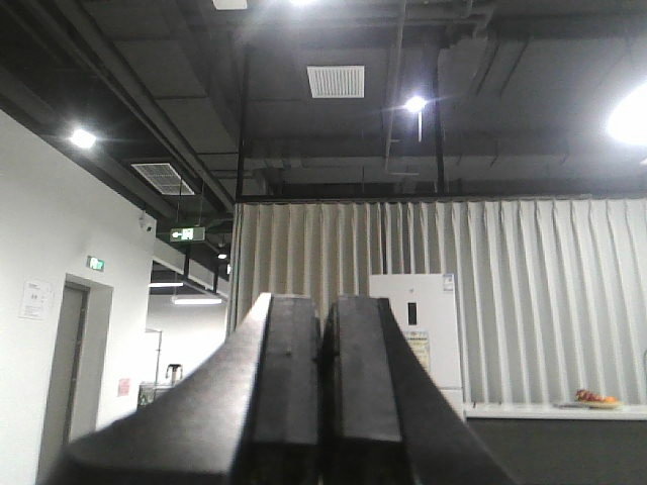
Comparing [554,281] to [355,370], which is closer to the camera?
[355,370]

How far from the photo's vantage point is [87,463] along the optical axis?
0.061 m

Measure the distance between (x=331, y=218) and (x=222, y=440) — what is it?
4404 mm

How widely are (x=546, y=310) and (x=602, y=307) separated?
0.427 meters

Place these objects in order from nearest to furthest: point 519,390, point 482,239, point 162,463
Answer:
point 162,463 < point 519,390 < point 482,239

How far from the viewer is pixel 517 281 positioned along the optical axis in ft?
13.543

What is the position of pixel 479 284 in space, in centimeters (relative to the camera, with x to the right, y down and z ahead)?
(129.7, 53.8, 415.3)

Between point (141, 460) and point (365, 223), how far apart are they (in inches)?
172.29

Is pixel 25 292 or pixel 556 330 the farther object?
pixel 25 292

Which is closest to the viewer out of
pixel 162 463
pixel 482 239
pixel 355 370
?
pixel 162 463

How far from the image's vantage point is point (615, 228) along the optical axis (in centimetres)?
415.9

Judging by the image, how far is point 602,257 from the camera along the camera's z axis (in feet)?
13.467

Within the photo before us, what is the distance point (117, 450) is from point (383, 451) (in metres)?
0.035

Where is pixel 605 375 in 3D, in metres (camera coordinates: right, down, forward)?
(2.170, 1.202, 3.866)

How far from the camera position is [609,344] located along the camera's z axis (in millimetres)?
3920

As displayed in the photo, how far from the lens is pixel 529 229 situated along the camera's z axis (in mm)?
4238

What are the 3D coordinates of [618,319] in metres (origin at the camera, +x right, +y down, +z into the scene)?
(2.326, 0.790, 3.959)

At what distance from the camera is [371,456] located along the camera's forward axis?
2.74 inches

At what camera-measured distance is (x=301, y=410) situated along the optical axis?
0.075m

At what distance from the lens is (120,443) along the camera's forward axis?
0.064m

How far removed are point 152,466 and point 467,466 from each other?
0.041 metres

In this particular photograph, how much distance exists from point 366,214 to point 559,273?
1.666m
